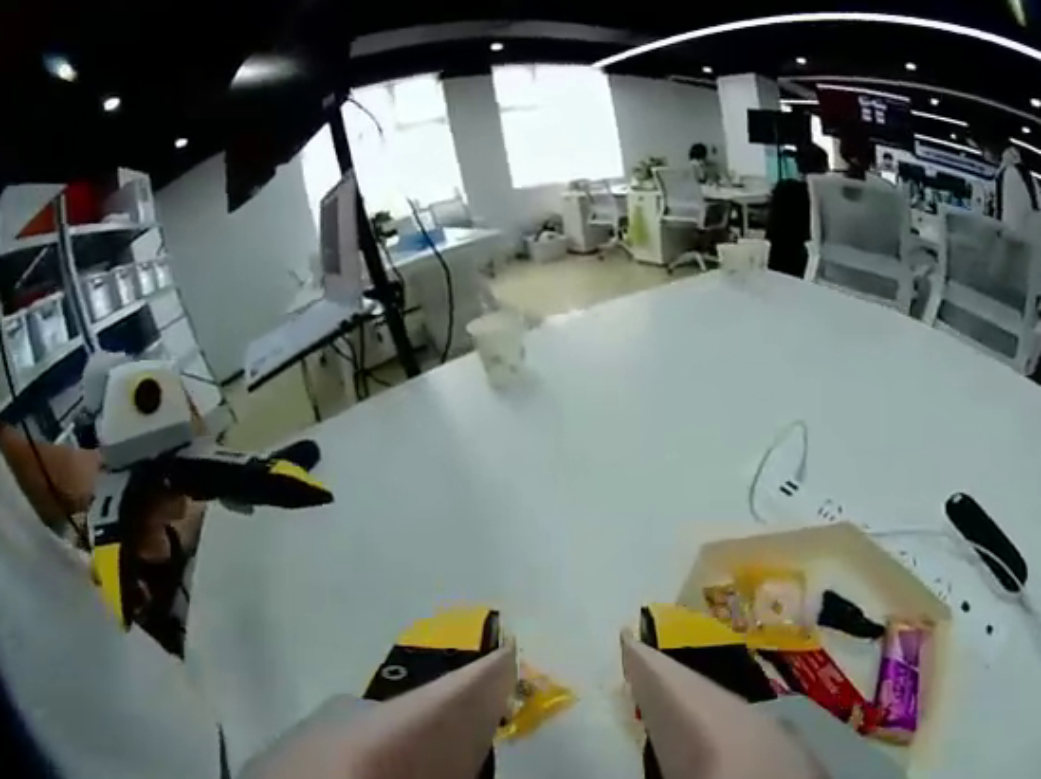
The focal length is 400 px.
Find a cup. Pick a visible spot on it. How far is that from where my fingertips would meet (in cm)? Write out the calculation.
Where the fingertips would meet: at (602, 585), depth ≈ 12.8 cm
Cup: at (495, 330), depth ≈ 47.7 cm
Forward = object depth - fingertip depth = 47.7 - 12.8 = 34.9 cm
Right of the fingertips ≈ -10.1 cm
Down from the fingertips ≈ -16.6 cm
Distance = √(forward² + right² + down²) = √(34.9² + (-10.1)² + (-16.6)²) = 39.9 cm
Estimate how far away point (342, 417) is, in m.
0.524
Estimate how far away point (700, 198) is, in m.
2.839
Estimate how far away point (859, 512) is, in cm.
26.5
